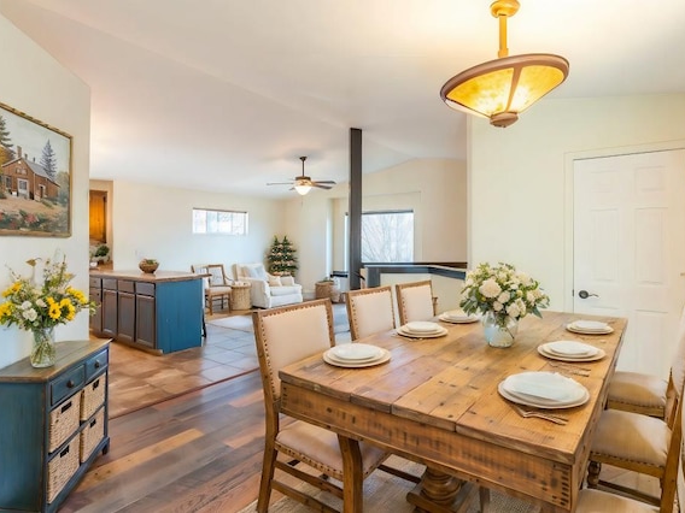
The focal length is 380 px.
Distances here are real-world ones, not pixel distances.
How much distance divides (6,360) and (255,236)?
295 inches

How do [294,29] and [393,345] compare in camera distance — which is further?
[294,29]

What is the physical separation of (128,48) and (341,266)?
6856mm

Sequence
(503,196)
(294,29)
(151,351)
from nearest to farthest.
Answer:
(294,29) < (503,196) < (151,351)

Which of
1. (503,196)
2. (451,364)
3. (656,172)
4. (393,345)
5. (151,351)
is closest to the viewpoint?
(451,364)

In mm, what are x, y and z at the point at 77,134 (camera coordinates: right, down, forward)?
(-1830, -846, 2590)

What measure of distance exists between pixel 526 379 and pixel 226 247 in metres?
8.09

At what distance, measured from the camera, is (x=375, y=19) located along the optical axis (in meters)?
2.23

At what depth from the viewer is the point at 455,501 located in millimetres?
1779

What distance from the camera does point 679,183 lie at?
2810 millimetres

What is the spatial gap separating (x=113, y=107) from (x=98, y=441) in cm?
327

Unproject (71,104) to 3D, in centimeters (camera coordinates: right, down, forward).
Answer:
(-181, -102, 251)

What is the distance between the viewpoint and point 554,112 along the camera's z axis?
10.6 ft

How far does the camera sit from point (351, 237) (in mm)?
5178

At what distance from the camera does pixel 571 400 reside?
1.18m

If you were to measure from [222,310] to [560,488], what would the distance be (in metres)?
7.25

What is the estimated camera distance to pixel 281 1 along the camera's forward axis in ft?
7.04

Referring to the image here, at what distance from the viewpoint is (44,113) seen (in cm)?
222

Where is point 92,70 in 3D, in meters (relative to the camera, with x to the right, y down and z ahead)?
(-2.14, -1.59, 3.21)

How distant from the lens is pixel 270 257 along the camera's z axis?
31.4ft

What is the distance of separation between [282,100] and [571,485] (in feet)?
13.0

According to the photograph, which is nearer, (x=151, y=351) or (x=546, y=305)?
(x=546, y=305)

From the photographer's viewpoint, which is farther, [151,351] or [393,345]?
[151,351]
